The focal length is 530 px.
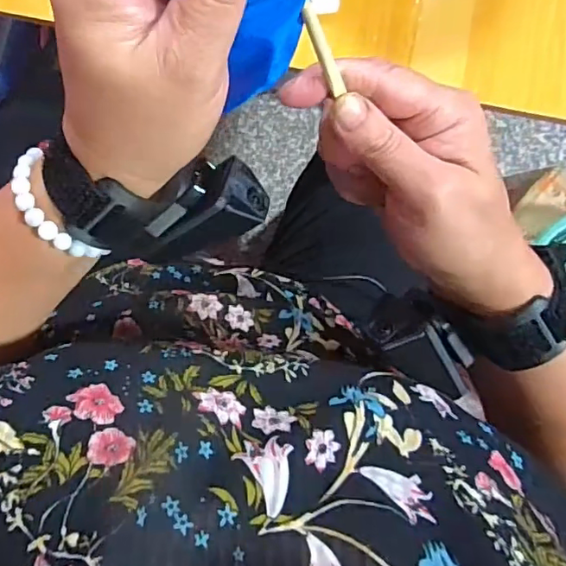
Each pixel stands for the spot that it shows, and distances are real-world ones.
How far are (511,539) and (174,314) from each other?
19.5 cm

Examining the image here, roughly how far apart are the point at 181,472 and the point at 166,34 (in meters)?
0.156

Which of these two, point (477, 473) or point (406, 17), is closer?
point (477, 473)

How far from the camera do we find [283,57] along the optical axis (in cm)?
18.8

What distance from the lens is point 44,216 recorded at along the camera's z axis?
20.7cm

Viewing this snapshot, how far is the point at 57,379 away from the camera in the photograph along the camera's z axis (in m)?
0.219

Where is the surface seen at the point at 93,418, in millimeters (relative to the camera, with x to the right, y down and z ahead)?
(-75, 51, 209)

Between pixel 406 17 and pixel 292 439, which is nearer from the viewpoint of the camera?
pixel 292 439

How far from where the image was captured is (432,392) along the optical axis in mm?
281

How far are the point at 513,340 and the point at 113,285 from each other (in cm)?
27.4

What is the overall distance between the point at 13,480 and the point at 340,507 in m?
0.120

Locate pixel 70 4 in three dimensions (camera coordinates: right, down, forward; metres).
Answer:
(-0.070, -0.091, 0.152)

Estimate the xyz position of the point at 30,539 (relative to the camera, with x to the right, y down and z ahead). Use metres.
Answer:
(-0.080, 0.078, 0.172)

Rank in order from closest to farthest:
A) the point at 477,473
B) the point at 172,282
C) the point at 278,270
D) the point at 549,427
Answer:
the point at 477,473 < the point at 549,427 < the point at 172,282 < the point at 278,270

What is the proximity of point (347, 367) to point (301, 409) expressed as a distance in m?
0.041

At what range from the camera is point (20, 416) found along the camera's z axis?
0.665 ft

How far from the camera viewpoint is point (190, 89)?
6.54 inches

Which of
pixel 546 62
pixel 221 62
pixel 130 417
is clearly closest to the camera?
pixel 221 62

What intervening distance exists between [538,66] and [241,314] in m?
0.340

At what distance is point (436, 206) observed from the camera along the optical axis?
229mm

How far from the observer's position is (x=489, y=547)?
0.221m

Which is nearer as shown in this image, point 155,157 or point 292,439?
point 155,157

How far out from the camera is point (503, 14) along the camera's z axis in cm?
45.5
